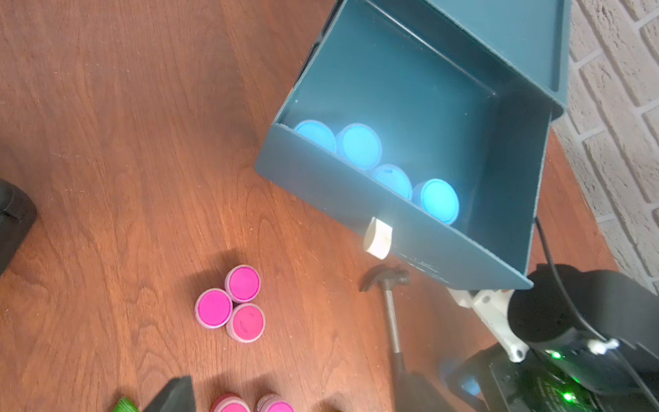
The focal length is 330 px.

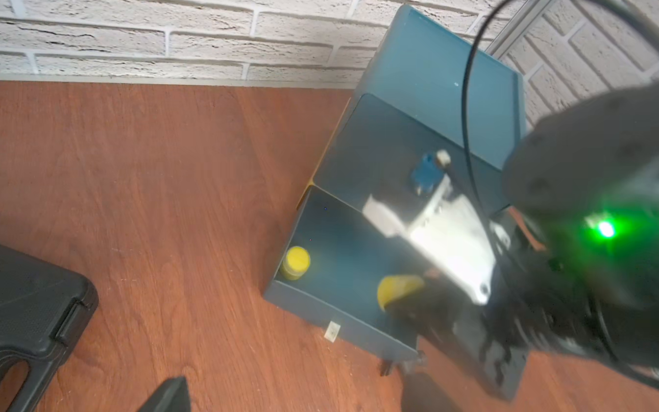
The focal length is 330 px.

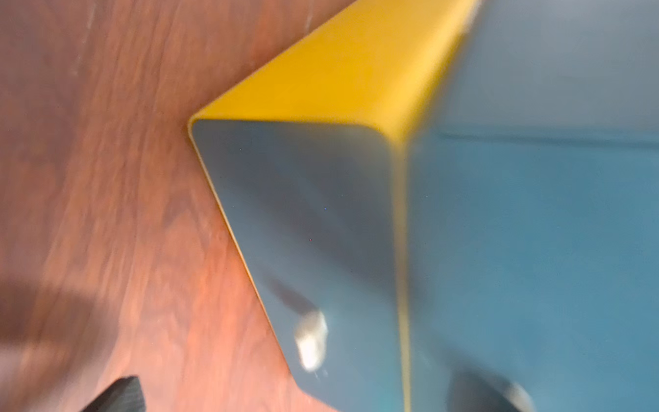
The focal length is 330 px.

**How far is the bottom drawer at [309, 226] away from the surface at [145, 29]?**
~8 cm.

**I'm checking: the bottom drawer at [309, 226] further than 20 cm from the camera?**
No.

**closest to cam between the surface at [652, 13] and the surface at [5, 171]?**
The surface at [5, 171].

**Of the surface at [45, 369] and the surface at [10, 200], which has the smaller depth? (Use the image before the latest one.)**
The surface at [45, 369].

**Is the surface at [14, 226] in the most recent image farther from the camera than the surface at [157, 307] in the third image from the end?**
No.

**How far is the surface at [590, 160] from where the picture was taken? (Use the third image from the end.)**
~66 cm.

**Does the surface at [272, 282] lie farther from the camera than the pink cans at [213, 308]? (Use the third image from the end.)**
Yes.

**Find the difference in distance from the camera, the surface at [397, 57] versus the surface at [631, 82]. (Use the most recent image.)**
~3 cm.

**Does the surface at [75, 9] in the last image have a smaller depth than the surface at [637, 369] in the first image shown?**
Yes.

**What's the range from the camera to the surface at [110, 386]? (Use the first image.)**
~27 cm.

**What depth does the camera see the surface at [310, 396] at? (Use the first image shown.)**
~34 cm.

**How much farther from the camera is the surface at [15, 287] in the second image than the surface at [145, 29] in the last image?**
17 cm.

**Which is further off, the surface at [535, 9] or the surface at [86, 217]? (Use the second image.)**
The surface at [535, 9].

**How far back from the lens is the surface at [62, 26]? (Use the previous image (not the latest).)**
~41 cm.

